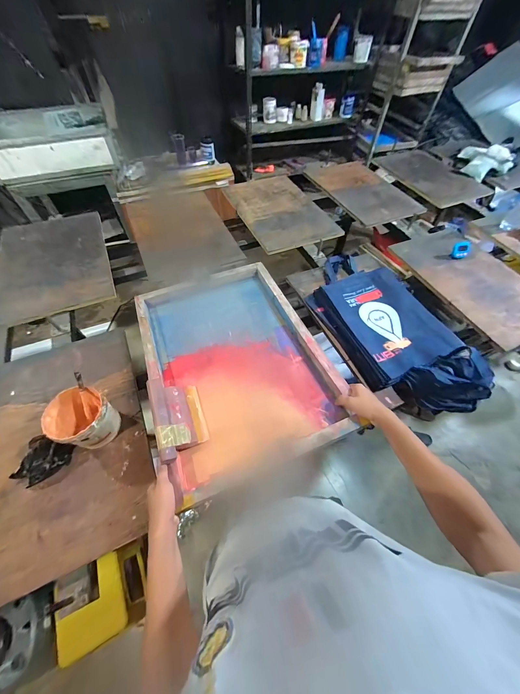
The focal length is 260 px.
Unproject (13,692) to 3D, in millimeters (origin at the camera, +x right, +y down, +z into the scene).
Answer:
(-946, 1325, 986)

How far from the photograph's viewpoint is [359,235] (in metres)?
1.91

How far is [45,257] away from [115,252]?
4.073ft

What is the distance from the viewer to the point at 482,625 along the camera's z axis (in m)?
0.19

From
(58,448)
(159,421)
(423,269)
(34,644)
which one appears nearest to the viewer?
(159,421)

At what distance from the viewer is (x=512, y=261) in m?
1.31

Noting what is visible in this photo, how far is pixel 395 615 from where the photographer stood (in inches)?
8.54

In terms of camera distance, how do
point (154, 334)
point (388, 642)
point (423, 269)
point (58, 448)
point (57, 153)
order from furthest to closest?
point (57, 153) → point (423, 269) → point (154, 334) → point (58, 448) → point (388, 642)

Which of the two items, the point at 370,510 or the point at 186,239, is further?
the point at 370,510

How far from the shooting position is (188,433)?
1.875 feet

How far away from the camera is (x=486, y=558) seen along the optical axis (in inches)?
12.51

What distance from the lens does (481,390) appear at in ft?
2.10

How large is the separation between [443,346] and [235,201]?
1.19 m

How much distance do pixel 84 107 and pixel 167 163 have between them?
595 millimetres

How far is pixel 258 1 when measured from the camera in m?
1.68

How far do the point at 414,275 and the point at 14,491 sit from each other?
1.85m

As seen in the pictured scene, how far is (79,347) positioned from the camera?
82.1 centimetres

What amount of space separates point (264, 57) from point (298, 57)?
0.876 ft

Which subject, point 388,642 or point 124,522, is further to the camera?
point 124,522

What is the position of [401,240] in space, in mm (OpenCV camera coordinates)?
(814, -612, 1480)

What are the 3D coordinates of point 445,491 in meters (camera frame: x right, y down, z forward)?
(0.309, 0.240, 0.429)

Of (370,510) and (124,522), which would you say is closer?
(124,522)

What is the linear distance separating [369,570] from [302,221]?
1.33 metres
